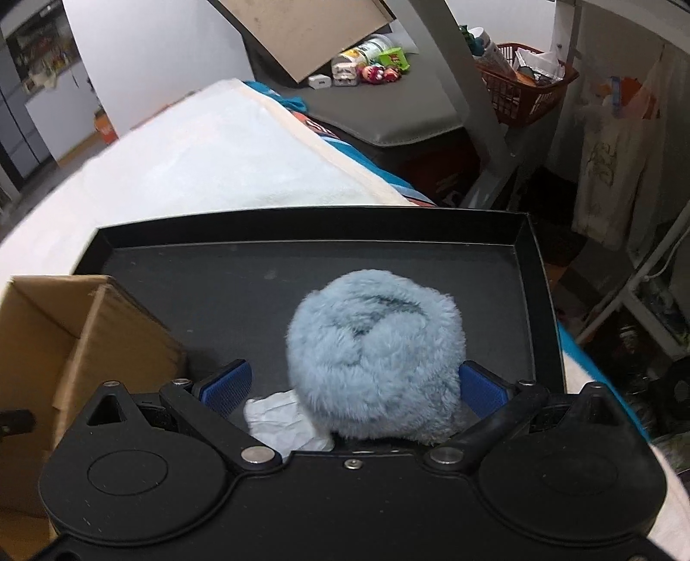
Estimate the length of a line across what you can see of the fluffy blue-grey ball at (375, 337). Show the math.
Real size ≈ 7.2 cm
Endpoints: (368, 438), (381, 270)
Size in the image = √((381 − 368)² + (438 − 270)²) = 169 px
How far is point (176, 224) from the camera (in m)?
0.253
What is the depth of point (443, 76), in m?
0.305
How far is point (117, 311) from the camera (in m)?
0.127
